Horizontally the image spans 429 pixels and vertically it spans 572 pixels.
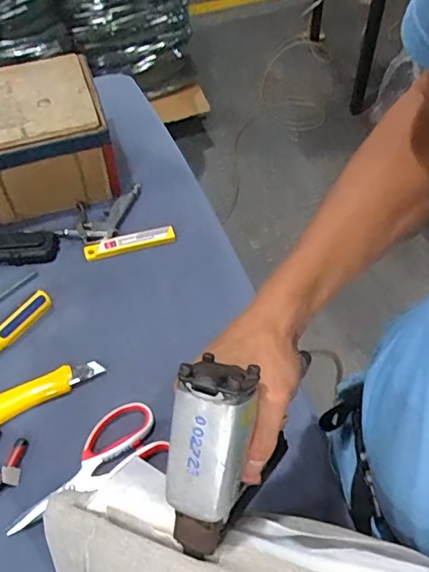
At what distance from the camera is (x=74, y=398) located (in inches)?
23.04

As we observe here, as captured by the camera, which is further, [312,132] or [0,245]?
[312,132]

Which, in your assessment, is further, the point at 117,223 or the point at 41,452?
the point at 117,223

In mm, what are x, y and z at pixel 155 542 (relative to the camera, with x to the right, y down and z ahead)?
(-40, 172, 316)

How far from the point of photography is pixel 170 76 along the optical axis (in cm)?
207.4

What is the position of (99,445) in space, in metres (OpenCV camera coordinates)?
(-0.132, 0.183, 0.546)

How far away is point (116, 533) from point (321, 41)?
248.2 centimetres

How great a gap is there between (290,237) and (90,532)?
1.549 meters

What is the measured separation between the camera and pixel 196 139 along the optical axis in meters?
2.090

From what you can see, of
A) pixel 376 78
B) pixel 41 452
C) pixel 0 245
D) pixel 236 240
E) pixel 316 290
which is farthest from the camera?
pixel 376 78

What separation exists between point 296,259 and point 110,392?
33.1 centimetres

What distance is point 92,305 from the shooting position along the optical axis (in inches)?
27.43

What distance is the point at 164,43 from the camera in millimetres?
1999

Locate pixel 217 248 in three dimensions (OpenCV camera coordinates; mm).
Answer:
(4, -55, 763)

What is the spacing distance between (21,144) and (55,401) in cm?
36.2

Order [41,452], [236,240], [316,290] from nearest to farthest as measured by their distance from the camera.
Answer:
1. [316,290]
2. [41,452]
3. [236,240]

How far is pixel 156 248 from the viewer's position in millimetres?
744

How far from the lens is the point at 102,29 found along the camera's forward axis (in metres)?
1.883

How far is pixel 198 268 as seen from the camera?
74.3 cm

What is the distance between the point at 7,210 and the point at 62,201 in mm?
84

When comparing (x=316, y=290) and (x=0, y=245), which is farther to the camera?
(x=0, y=245)

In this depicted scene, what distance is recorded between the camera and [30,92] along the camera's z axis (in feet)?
2.505

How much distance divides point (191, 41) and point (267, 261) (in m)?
1.010
